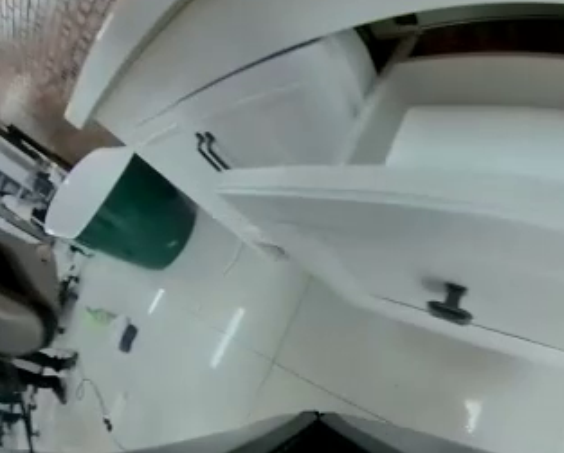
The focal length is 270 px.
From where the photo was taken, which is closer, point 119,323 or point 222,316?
point 222,316

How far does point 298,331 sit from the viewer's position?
2.750ft

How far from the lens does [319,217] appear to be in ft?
0.518

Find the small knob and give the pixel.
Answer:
(453,304)

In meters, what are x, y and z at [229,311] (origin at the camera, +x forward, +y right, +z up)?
(1.083, -0.221, -0.340)

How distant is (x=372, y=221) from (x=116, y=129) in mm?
754

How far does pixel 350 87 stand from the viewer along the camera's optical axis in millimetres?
278

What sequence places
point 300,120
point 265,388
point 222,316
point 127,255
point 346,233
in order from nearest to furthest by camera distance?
point 346,233, point 300,120, point 265,388, point 222,316, point 127,255

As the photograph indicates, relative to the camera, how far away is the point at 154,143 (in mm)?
645

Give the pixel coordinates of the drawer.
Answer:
[510,219]

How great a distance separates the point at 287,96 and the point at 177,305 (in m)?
1.267

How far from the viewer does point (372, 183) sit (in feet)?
0.388

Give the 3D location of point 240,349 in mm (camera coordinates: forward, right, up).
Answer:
(943, -164, -445)

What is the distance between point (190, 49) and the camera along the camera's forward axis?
0.334 meters

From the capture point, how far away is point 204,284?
50.77 inches

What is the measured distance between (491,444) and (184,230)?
5.546 feet

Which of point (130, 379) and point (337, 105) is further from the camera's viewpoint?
point (130, 379)

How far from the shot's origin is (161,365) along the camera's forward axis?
1189 millimetres

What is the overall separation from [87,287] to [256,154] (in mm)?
2741
